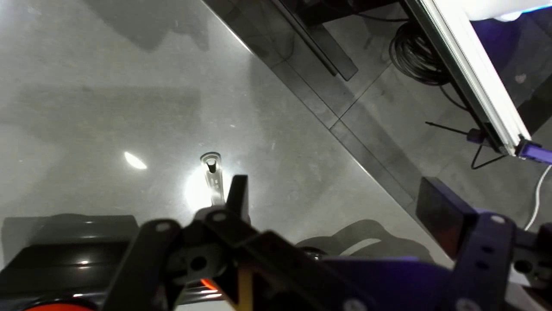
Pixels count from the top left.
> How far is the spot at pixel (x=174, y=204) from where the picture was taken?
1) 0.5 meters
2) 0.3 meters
2
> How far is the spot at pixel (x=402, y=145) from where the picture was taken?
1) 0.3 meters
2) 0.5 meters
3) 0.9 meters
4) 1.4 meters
4
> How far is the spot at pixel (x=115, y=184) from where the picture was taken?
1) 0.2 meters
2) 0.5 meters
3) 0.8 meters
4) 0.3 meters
4
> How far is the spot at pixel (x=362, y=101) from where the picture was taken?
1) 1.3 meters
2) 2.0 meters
1
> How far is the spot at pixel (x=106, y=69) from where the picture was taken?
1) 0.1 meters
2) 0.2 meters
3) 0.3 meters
3
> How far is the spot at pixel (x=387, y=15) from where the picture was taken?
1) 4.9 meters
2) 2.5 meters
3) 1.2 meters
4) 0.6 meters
3
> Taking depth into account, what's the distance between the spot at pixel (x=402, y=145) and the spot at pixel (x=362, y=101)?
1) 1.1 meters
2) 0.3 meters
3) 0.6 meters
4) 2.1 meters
2
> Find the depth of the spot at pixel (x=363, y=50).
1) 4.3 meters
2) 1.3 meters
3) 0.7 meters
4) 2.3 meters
2
